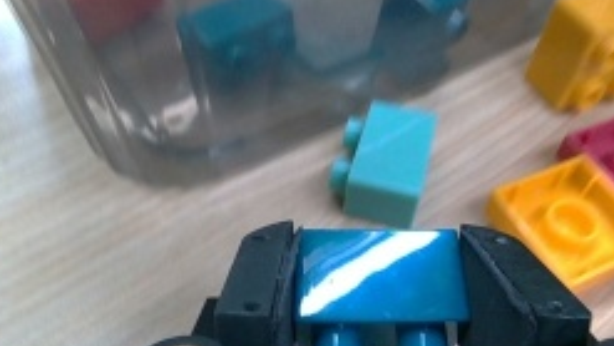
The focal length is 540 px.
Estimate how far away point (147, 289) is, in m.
0.135
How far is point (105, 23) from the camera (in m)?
0.101
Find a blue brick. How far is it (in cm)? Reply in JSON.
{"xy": [376, 180], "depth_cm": 13.8}
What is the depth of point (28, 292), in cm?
13.3
